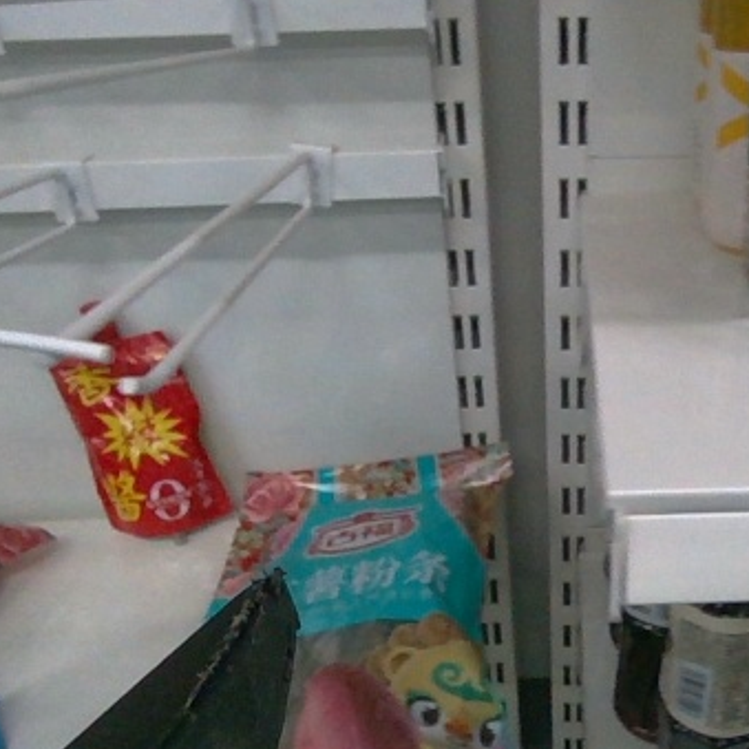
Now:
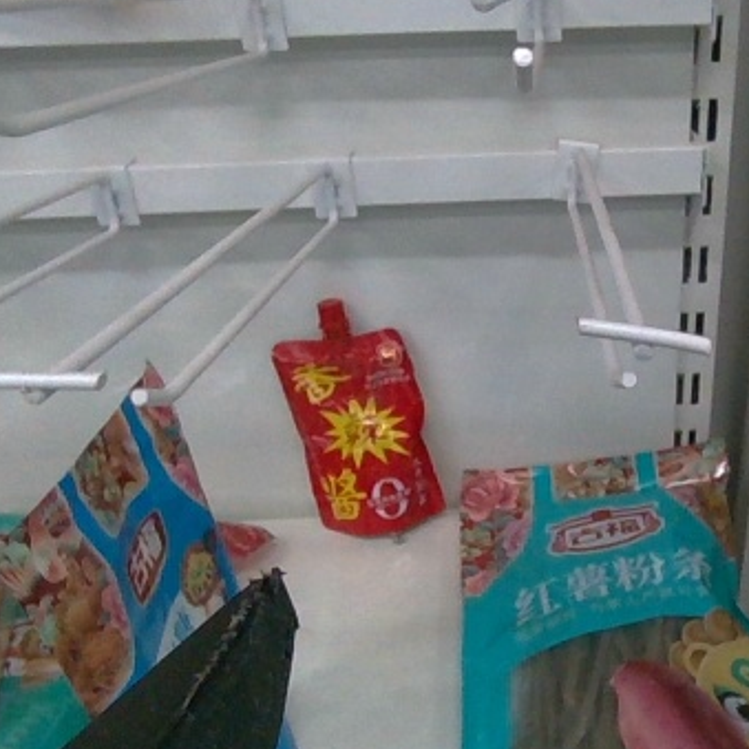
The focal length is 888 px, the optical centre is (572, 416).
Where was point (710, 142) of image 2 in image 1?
[461, 145]
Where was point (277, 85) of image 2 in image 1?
[7, 90]
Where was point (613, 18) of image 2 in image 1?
[325, 24]
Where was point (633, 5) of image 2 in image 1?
[343, 10]
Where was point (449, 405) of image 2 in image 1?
[230, 407]
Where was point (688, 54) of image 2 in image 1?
[423, 57]
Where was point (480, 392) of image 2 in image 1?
[259, 394]
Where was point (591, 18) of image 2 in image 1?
[307, 23]
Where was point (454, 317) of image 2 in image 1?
[222, 319]
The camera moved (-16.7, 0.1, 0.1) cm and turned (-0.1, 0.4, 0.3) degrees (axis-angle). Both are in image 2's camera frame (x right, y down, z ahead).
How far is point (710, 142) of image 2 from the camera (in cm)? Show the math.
Same point in image 1: (461, 145)
Lens distortion: small
With the camera's turn undone = (461, 145) rotated by (0.1, -0.4, -0.3) degrees = (453, 144)
Shift in x = 453 - 710 = -257 px
Pixels from centre = 453 - 572 = -119 px
Depth = (focal length * move right - pixels from centre * move ahead) / shift = (888 * (-16.7) - (-119) * 0.1) / (-257) = (-14829.6 - (-11.9)) / (-257) = -14817.7 / (-257) = 57.7 cm
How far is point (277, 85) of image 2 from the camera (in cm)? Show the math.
Same point in image 1: (7, 90)
Lens distortion: too large to triangulate
Depth by eye: about 51.5 cm
